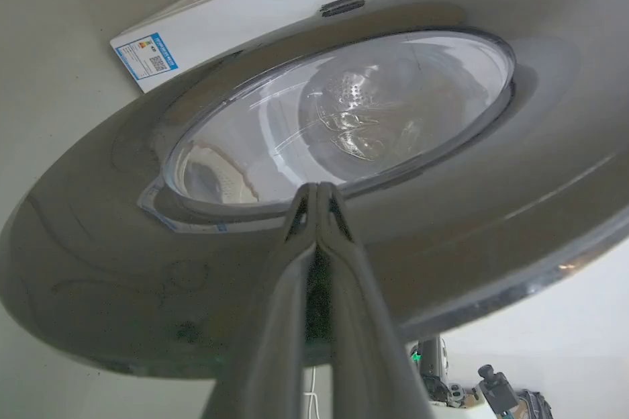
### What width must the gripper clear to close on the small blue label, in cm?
roughly 6.8 cm

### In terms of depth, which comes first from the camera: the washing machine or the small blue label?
the washing machine

